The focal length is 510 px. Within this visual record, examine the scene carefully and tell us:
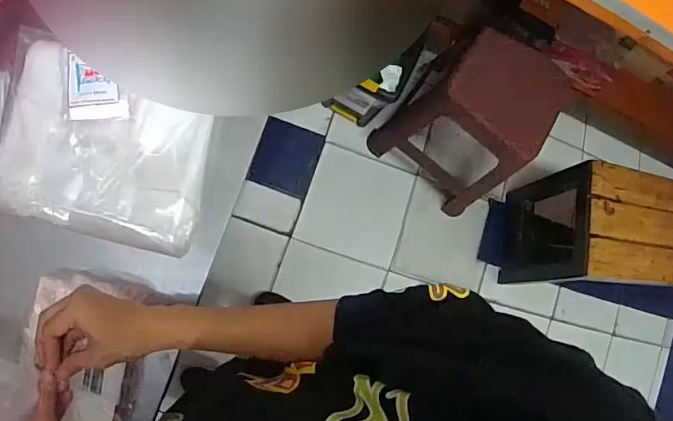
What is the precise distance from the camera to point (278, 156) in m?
1.514

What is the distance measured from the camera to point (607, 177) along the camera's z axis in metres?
1.170

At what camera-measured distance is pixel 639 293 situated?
1654 millimetres

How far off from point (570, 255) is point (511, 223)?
38.4 centimetres

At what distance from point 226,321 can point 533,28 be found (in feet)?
3.664

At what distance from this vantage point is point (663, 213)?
1.169 m

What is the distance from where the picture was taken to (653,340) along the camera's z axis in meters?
1.624

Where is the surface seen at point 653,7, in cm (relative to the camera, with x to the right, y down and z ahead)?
(62.0, -35.0, 78.7)

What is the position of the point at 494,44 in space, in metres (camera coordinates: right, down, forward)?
(0.392, -0.388, 1.164)

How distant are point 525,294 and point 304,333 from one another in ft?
4.242

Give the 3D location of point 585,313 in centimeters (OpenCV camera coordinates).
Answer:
(85.2, 38.2, 159.4)

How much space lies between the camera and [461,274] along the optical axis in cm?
150.8

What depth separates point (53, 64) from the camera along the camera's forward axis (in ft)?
1.708

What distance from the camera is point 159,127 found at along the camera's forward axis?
555 millimetres

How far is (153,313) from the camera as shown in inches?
16.53
